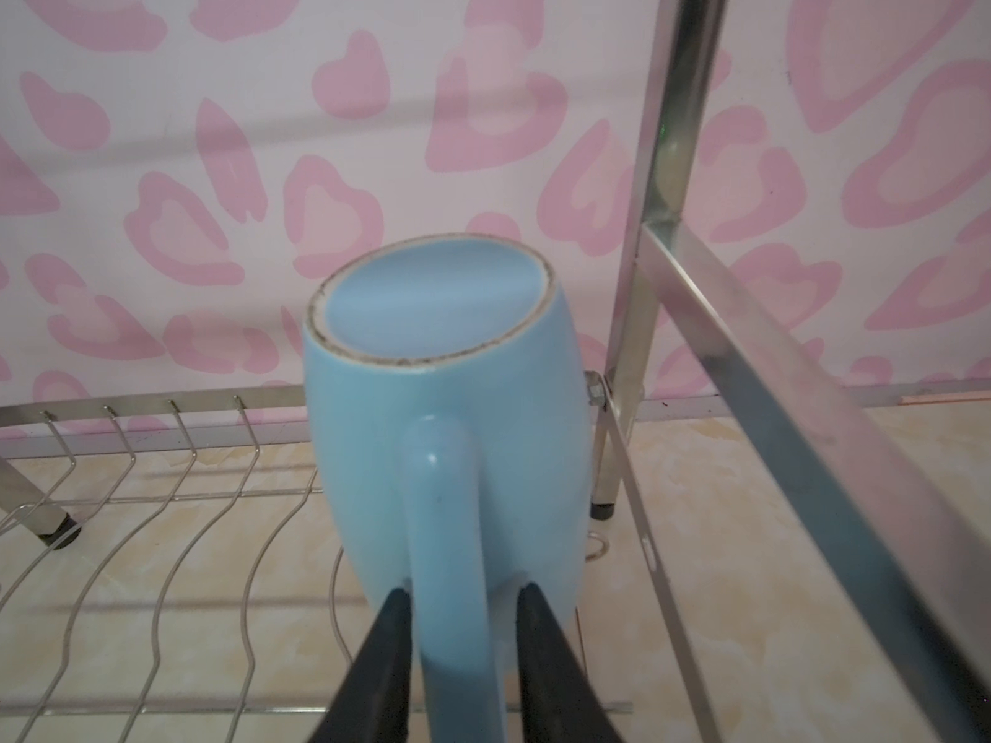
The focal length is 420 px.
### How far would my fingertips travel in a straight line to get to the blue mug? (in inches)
2.2

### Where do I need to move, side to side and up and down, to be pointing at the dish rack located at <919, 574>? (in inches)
2.2 right; 1.8 up

